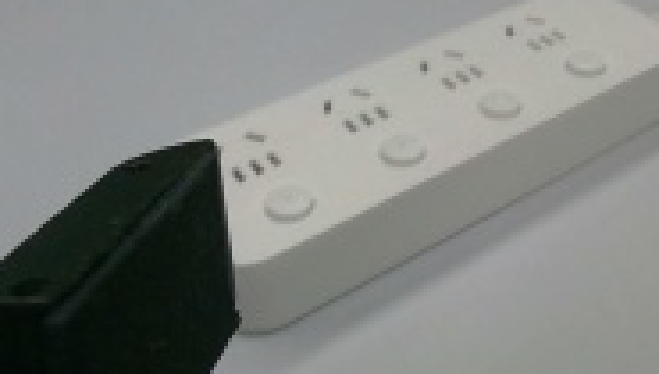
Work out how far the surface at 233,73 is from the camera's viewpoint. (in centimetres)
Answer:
36.0 cm
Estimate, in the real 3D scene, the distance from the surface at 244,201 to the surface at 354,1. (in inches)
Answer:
7.2 in
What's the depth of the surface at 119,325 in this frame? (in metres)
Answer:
0.081 m
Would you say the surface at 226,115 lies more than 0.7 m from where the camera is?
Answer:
No
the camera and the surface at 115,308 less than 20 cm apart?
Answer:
Yes
